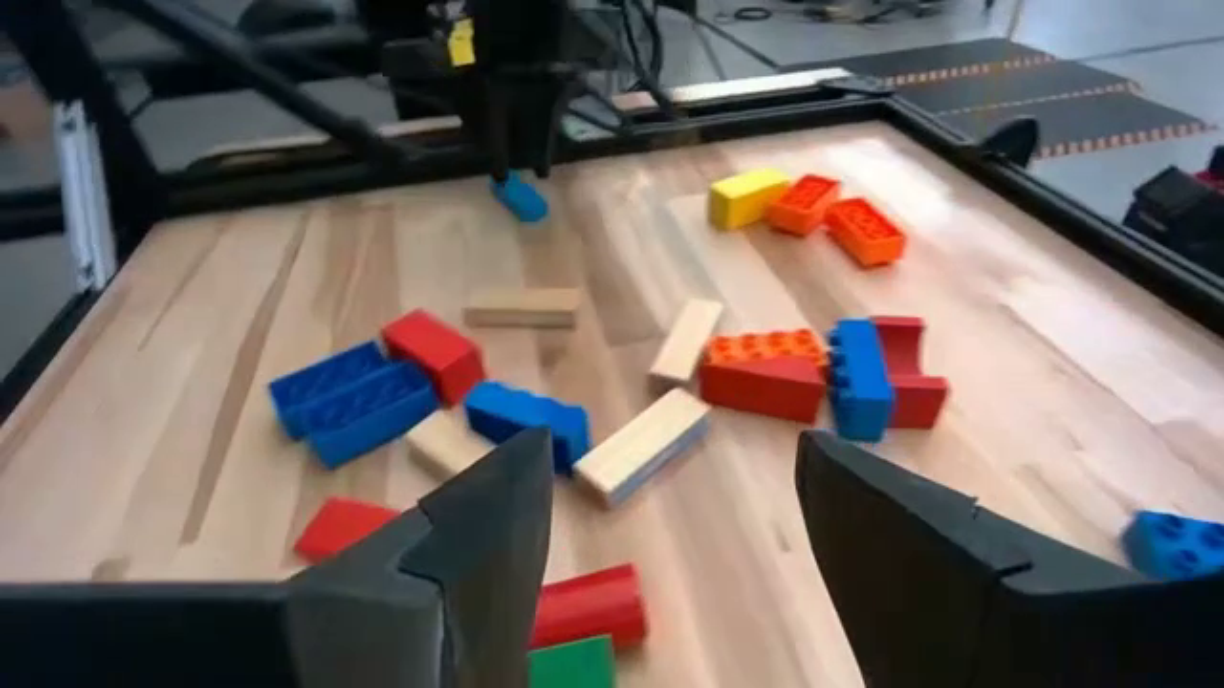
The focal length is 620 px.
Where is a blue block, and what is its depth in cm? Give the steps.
Location: (861, 390)
Edge pixels: (830, 380), (888, 380)
Size in the image = 888 - 830 = 58 px
Actual size: about 2.8 cm
Distance from the camera = focal length * actual size / size in the image = 620 * 2.8 / 58 = 29.9 cm
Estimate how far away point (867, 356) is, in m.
0.330
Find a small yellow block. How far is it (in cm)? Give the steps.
Location: (746, 192)
Edge pixels: (711, 210), (789, 184)
Size in the image = sqrt((789 - 711)^2 + (210 - 184)^2) = 82 px
Actual size: about 6.8 cm
Distance from the camera = focal length * actual size / size in the image = 620 * 6.8 / 82 = 51.4 cm
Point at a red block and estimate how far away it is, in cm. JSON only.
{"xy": [423, 341], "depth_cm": 36.1}
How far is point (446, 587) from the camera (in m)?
0.060
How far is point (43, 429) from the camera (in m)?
0.363
